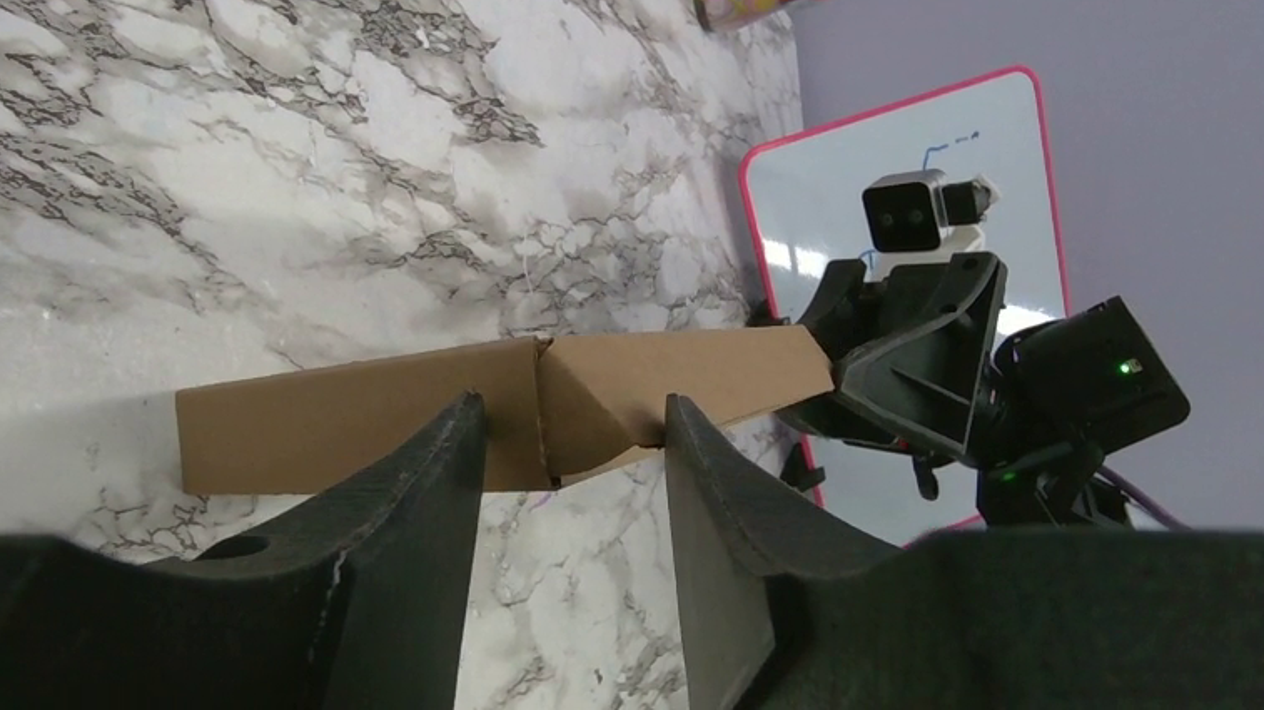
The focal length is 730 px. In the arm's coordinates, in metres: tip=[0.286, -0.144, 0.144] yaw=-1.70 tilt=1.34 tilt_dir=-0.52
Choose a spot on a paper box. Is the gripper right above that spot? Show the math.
Paper box: pixel (284, 433)
Going straight down, the gripper lands at: (572, 409)
Offset right in the picture ≈ -0.005 m
Offset up in the picture ≈ -0.001 m
Picture right, in the arm's axes = (cos(yaw), sin(yaw)) = (cos(-1.70), sin(-1.70)) = (-0.129, -0.992)
Picture up, in the arm's axes = (-sin(yaw), cos(yaw)) = (0.992, -0.129)
Move = offset right × picture right + offset up × picture up = -0.005 × (-0.129, -0.992) + (-0.001) × (0.992, -0.129) = (0.000, 0.005) m
Goal = tip + move = (0.286, -0.144) + (0.000, 0.005) = (0.286, -0.139) m
Distance to move = √(0.000² + 0.005²) = 0.005 m
Lined up (within 0.02 m)? 0.005 < 0.02, so yes
